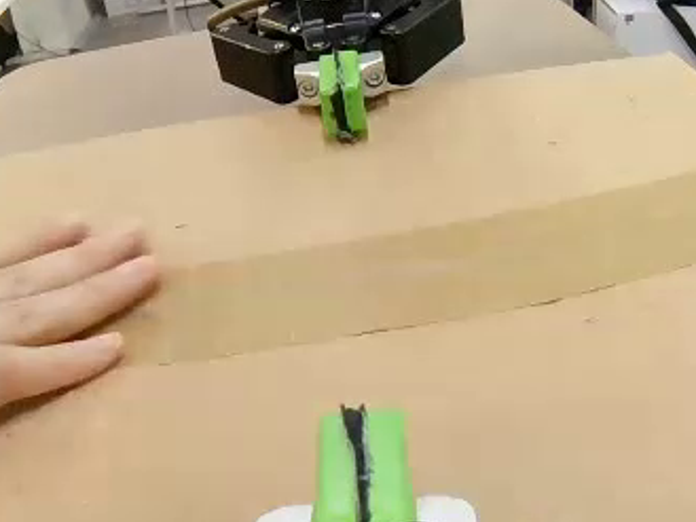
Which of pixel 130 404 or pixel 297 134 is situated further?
pixel 297 134

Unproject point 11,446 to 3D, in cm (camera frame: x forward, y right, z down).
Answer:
(18.6, -8.8, 5.0)

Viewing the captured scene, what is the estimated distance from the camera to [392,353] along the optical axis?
20.4cm

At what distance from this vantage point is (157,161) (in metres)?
0.311

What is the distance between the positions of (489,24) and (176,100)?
0.300 metres

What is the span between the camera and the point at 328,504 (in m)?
0.119

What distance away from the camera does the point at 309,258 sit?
0.803 ft

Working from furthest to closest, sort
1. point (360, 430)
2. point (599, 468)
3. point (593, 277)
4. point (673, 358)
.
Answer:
point (593, 277)
point (673, 358)
point (599, 468)
point (360, 430)

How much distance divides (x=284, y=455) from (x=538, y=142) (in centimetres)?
17.0

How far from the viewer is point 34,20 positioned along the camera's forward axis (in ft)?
11.418

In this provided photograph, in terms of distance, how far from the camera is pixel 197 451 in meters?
0.182

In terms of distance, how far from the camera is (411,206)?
26.3 cm

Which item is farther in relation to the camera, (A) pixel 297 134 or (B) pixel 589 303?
(A) pixel 297 134

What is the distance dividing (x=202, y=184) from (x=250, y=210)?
3.1 centimetres

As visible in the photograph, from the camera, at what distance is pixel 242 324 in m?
0.222

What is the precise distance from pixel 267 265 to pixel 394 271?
0.041 metres

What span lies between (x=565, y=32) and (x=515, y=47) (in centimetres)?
6.2

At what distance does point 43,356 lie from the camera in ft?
0.662

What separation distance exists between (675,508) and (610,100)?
0.204m

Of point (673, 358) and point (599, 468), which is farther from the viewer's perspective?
point (673, 358)

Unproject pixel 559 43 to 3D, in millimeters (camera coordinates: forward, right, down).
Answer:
(642, 188, -191)

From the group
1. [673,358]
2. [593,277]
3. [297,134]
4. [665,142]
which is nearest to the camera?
[673,358]

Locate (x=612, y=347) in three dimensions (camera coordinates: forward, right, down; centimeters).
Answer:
(19.8, 7.1, 2.3)
